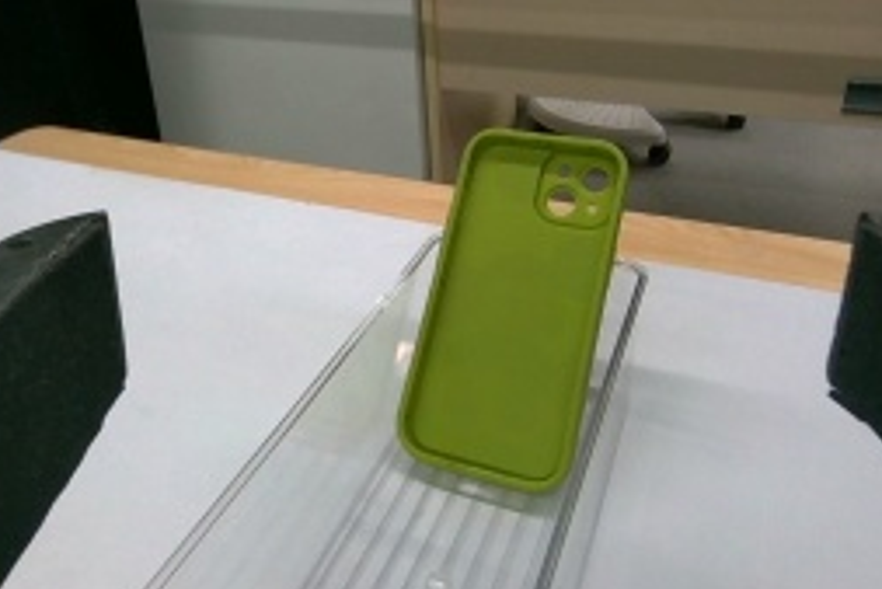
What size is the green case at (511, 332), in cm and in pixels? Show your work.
Actual span ≈ 15.2 cm
Edge pixels: (476, 475), (561, 136)
Apparent span = √((561 - 476)² + (475 - 136)²) = 349 px
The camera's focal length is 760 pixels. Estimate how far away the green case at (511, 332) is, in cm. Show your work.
Depth = focal length × actual span / apparent span = 760 × 15.2 / 349 = 33.1 cm
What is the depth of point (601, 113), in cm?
203.0
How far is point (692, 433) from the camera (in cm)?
33.0
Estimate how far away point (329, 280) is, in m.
0.460
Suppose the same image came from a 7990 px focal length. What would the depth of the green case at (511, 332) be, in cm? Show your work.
Depth = focal length × actual span / apparent span = 7990 × 15.2 / 349 = 348.0 cm
